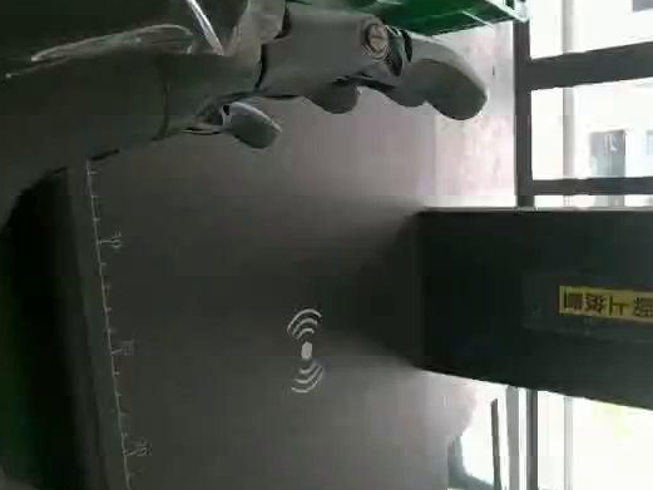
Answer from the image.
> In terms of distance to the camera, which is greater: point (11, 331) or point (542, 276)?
Point (542, 276).
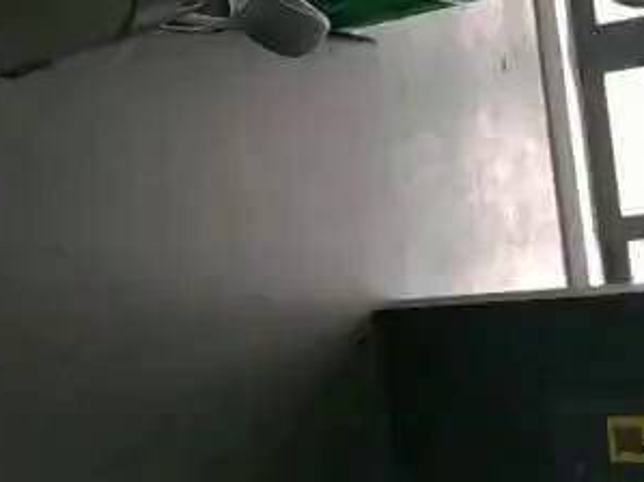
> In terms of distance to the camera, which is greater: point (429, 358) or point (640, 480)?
Point (429, 358).
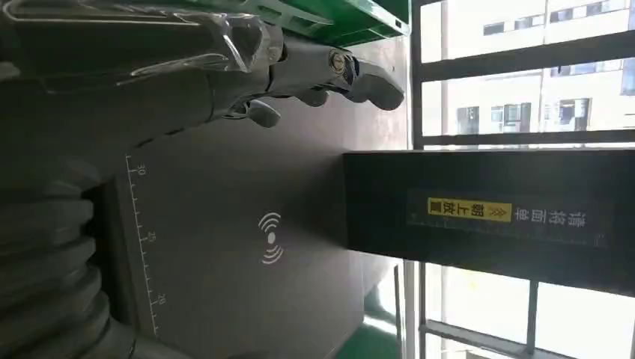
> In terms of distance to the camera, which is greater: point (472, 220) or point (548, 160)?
Point (472, 220).
